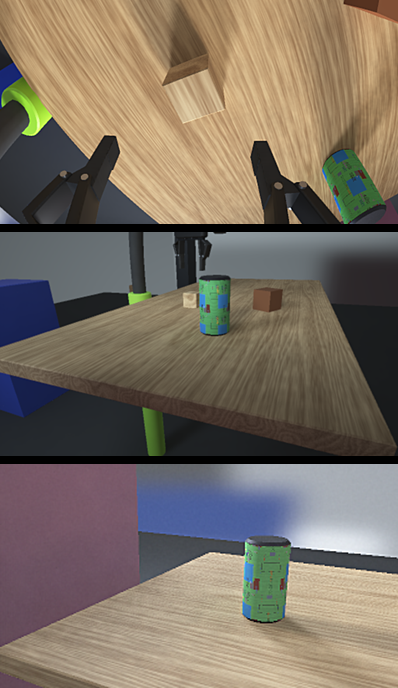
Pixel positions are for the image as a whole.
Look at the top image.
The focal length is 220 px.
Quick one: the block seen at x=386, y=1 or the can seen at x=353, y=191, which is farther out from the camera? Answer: can
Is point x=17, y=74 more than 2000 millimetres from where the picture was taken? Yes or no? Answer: no
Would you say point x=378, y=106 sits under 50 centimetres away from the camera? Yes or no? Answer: yes
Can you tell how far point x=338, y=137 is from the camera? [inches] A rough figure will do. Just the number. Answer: 11
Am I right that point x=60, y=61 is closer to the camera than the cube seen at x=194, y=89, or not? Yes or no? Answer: no
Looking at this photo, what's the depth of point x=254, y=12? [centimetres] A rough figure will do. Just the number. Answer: 20
